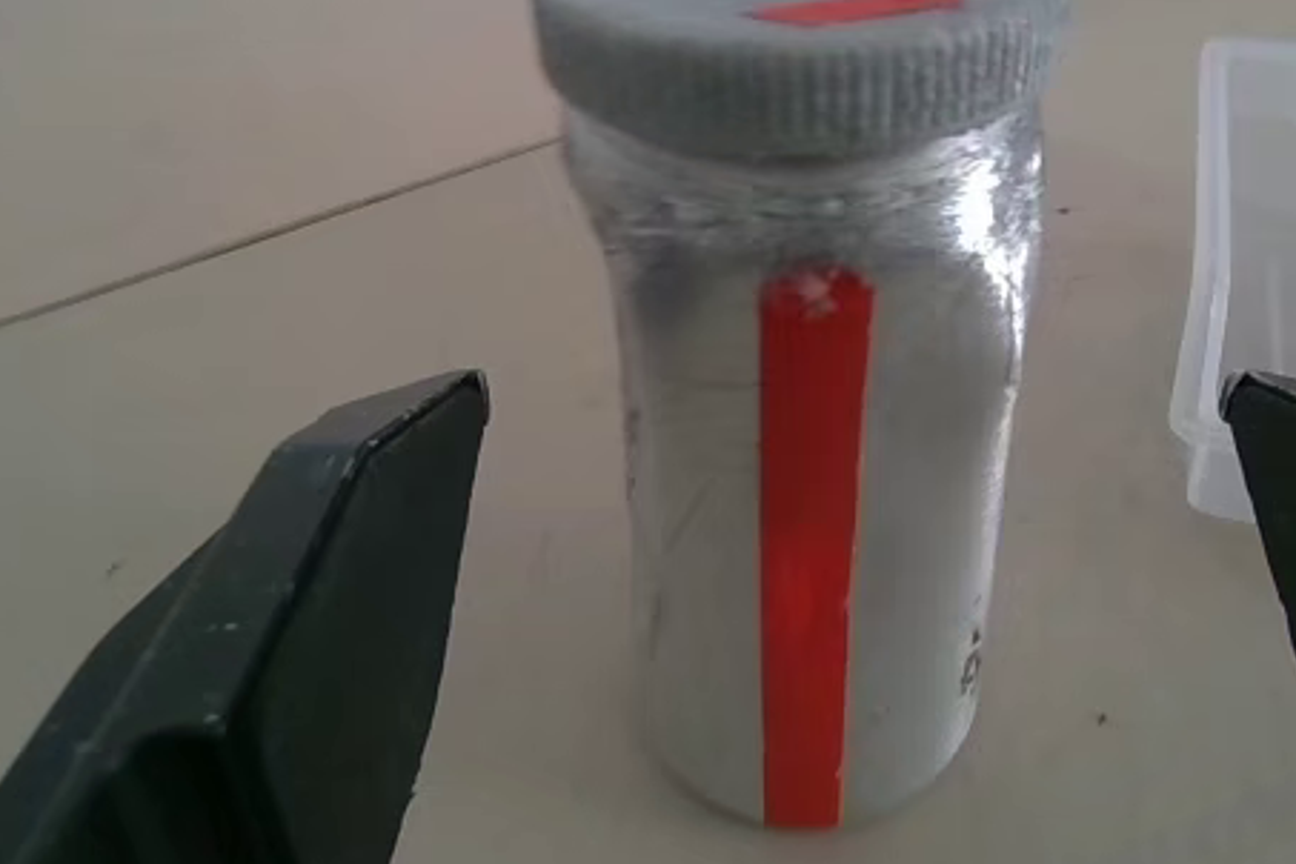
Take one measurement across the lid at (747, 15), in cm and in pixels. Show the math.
Actual span: about 4.4 cm
Edges: (536, 15), (1062, 15)
Span in pixels = 1062 - 536 = 526 px
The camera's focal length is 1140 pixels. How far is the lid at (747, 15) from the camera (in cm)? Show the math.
Distance = focal length * actual span / span in pixels = 1140 * 4.4 / 526 = 9.5 cm
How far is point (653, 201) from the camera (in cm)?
9.5
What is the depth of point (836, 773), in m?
0.140
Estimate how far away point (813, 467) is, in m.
0.109
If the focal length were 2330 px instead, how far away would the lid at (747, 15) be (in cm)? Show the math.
Distance = focal length * actual span / span in pixels = 2330 * 4.4 / 526 = 19.5 cm
